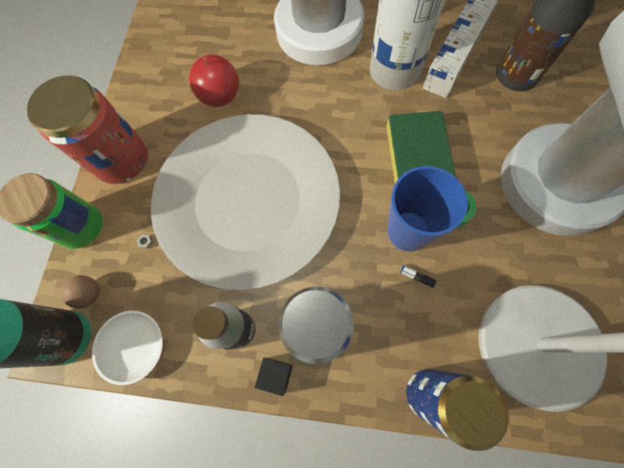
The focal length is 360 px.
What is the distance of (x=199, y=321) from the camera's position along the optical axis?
336mm

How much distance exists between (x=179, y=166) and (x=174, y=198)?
0.05 metres

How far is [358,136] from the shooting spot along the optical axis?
0.51 meters

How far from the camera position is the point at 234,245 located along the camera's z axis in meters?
0.47

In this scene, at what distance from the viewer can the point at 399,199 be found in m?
0.42

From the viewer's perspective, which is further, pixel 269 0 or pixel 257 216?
pixel 269 0

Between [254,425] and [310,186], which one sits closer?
[310,186]

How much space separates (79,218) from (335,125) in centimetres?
35.1

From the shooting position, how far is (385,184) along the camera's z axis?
19.17 inches

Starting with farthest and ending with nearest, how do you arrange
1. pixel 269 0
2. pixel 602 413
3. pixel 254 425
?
pixel 254 425, pixel 269 0, pixel 602 413

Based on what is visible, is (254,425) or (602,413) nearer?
(602,413)

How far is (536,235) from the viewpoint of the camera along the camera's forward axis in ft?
1.50

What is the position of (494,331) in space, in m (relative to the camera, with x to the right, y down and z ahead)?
(0.206, 0.109, 0.410)

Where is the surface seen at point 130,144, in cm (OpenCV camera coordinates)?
(-23.2, -11.4, 46.6)

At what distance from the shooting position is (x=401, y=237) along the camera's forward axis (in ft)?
1.33

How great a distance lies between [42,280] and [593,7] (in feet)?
2.41

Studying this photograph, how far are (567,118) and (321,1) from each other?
1.220ft

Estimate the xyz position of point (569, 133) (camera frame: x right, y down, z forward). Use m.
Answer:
(0.276, -0.108, 0.391)

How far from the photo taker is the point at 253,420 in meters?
1.07

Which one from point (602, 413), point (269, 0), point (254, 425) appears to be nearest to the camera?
point (602, 413)

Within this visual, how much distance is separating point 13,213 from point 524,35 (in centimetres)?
63.0

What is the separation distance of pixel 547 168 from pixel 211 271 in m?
0.42

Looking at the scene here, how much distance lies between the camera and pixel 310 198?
476 mm
